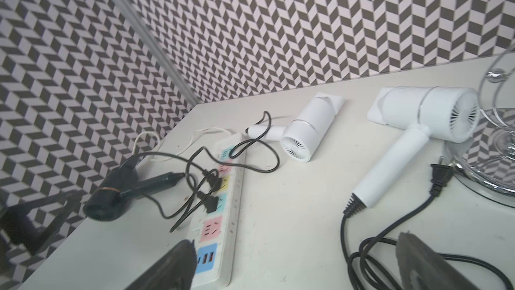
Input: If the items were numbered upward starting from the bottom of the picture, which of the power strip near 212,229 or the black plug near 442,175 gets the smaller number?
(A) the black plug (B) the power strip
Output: B
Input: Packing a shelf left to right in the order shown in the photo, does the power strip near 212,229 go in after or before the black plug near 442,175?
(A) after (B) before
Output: B
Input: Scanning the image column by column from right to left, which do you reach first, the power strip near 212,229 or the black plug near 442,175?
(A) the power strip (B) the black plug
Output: B
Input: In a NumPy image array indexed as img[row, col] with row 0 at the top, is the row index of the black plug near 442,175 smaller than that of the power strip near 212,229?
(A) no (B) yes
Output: B
